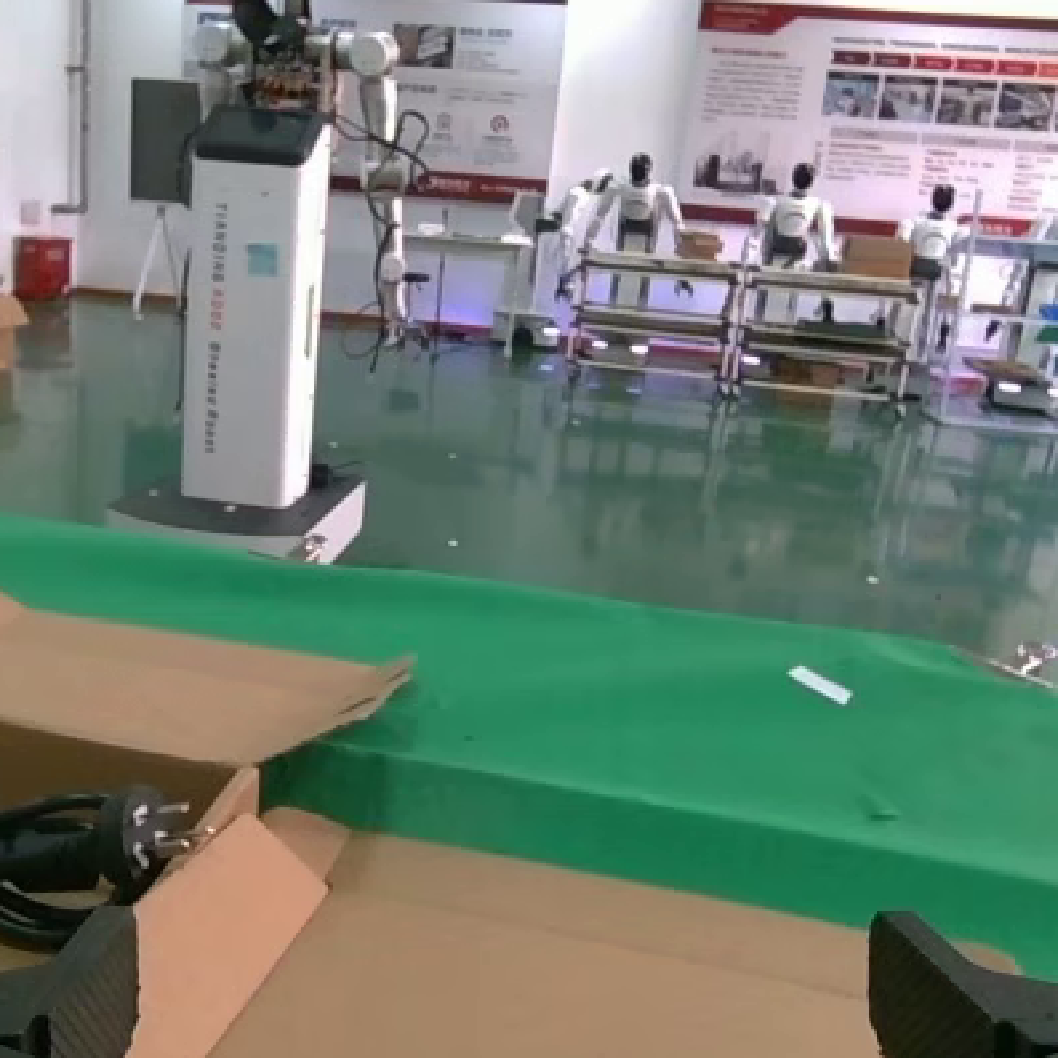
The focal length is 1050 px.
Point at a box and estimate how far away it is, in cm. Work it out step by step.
Position in the image: (872, 257)
Opposite edges: (842, 253), (911, 261)
Apparent size = sqrt((911 - 842)**2 + (261 - 253)**2) = 69 px
Real size ~ 36.5 cm
Distance from the camera = focal length * real size / apparent size = 1050 * 36.5 / 69 = 555.4 cm
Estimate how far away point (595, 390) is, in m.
5.707
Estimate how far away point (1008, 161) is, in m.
5.936
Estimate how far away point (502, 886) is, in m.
0.455
